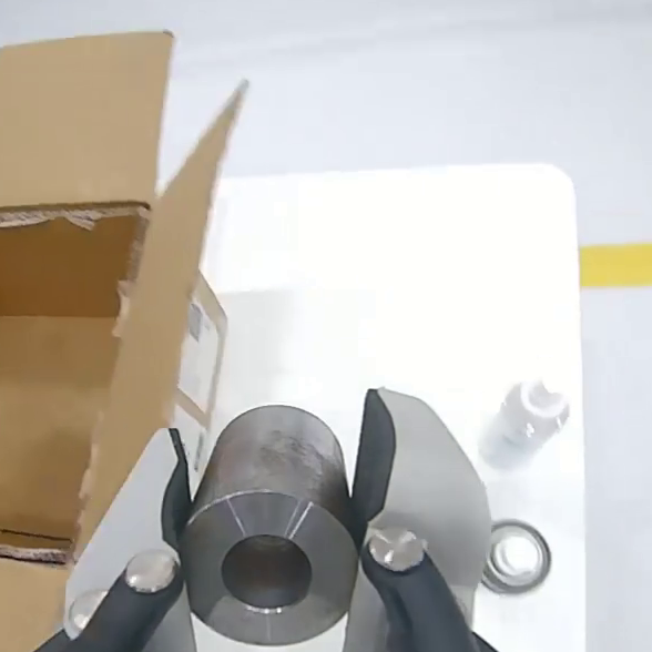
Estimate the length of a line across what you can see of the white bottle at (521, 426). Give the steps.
Actual size ≈ 3.5 cm
Endpoints: (497, 411), (546, 442)
Size in the image = √((546 - 497)² + (442 - 411)²) = 58 px
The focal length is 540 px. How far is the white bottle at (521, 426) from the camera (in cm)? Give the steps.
Depth = focal length × actual size / size in the image = 540 × 3.5 / 58 = 32.6 cm
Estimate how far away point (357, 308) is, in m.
0.47
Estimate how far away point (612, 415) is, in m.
0.93
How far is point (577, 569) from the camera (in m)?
0.37
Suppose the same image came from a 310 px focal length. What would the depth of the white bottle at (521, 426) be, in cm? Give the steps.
Depth = focal length × actual size / size in the image = 310 × 3.5 / 58 = 18.7 cm
